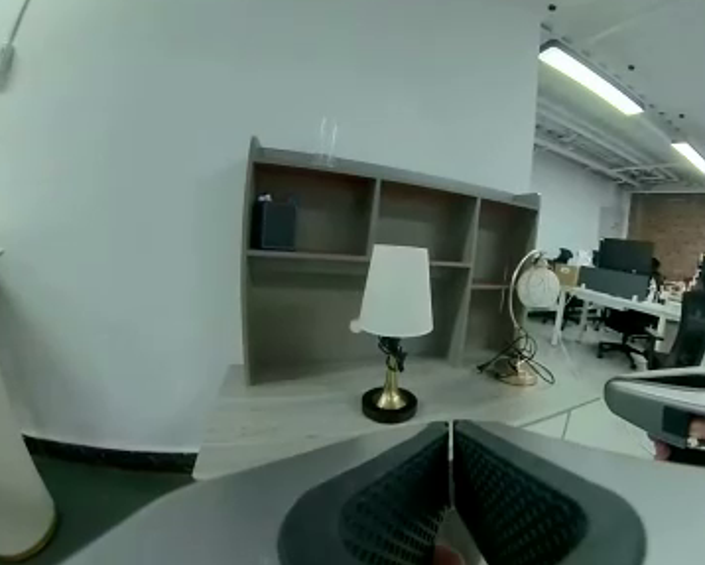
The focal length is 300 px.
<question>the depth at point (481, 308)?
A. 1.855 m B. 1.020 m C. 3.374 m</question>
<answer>B.</answer>
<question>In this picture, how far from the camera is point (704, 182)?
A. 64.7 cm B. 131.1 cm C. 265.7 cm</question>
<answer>C.</answer>
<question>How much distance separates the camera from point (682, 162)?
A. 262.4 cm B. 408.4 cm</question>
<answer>A.</answer>
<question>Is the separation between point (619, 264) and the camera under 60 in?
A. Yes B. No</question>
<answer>B.</answer>
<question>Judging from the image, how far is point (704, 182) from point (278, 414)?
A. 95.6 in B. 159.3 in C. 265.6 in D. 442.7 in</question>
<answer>C.</answer>
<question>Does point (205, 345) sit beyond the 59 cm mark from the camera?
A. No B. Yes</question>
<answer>B.</answer>
